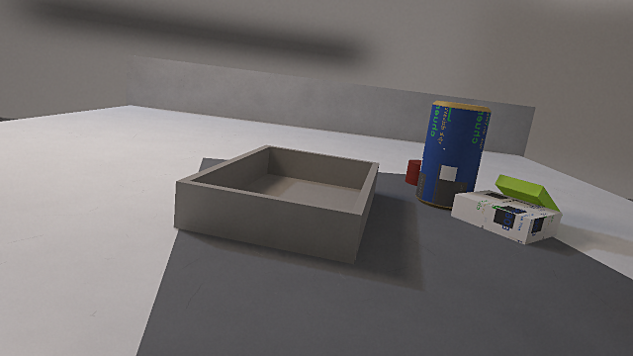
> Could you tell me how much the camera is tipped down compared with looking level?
13 deg
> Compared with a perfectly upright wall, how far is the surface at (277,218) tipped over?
0 deg
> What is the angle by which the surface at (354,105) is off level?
90 deg
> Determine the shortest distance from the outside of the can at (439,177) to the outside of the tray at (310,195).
5.1 centimetres
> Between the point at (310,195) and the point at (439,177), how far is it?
15.1 centimetres
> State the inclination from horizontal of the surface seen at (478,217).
90 deg
